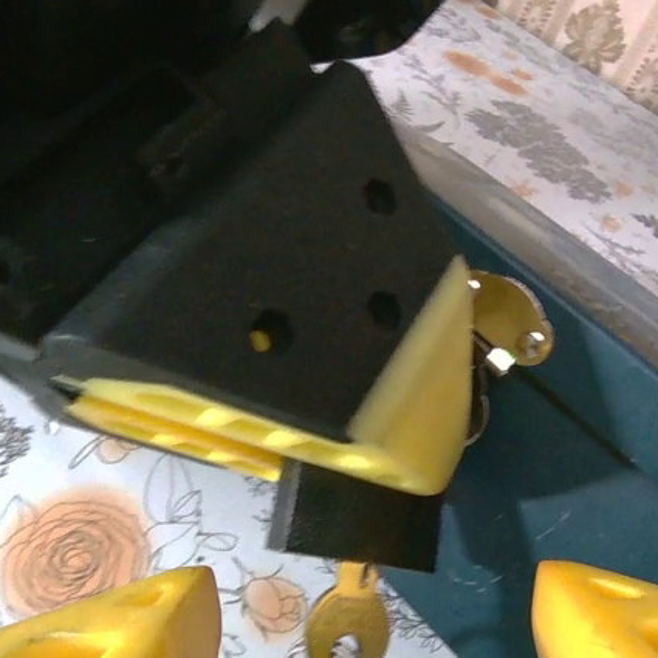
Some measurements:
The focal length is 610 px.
jaw tip to the brass key distance = 17 mm
